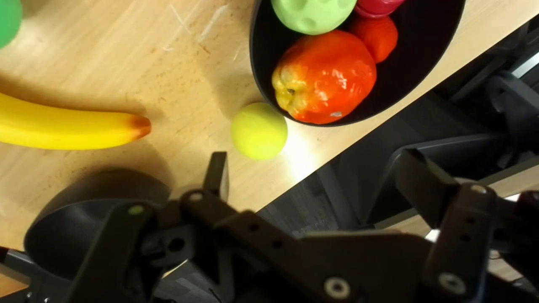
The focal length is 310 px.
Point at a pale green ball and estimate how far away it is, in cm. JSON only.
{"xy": [313, 14], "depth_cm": 22.1}
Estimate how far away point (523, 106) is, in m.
1.058
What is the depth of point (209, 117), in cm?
33.3
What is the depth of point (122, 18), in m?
0.250
